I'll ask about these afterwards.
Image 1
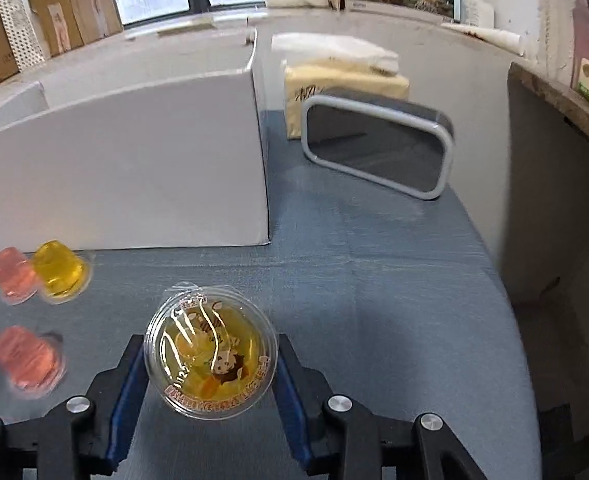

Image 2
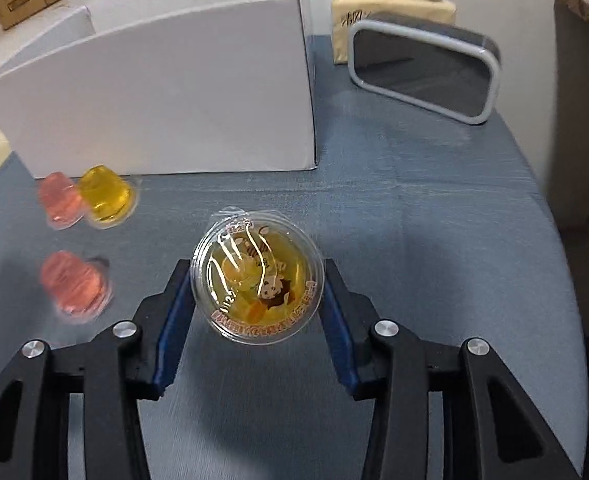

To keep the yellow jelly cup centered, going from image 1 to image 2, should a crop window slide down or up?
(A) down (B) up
(B) up
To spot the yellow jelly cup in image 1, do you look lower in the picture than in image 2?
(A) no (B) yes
(B) yes
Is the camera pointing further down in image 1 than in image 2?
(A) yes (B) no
(B) no
